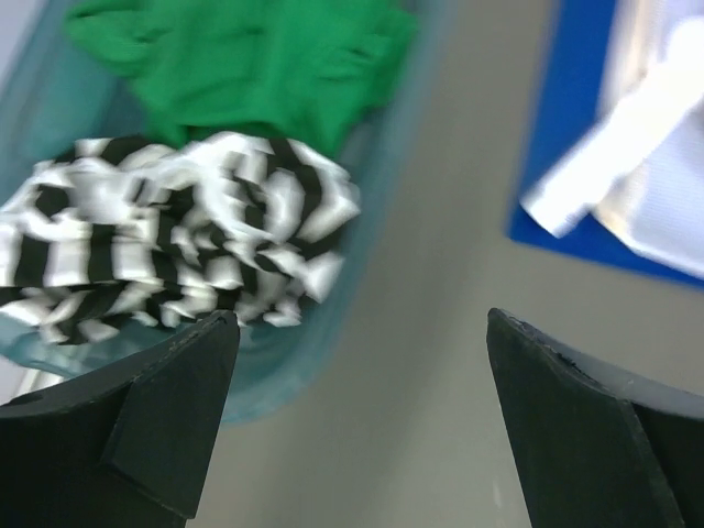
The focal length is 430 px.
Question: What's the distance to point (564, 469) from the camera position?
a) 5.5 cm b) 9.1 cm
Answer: b

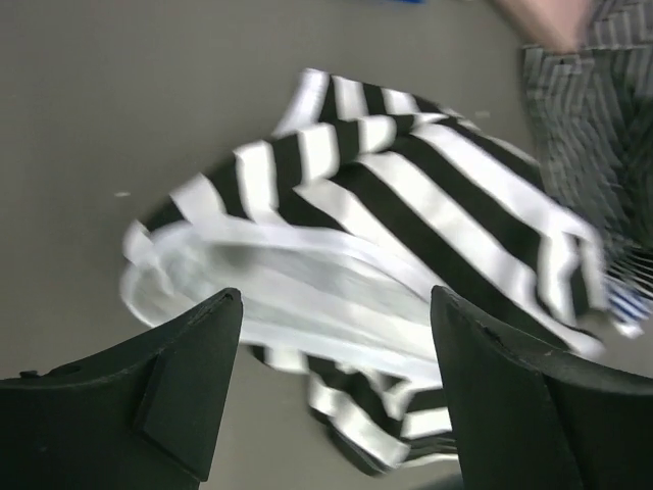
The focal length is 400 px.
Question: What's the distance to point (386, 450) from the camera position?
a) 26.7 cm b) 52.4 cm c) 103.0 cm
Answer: a

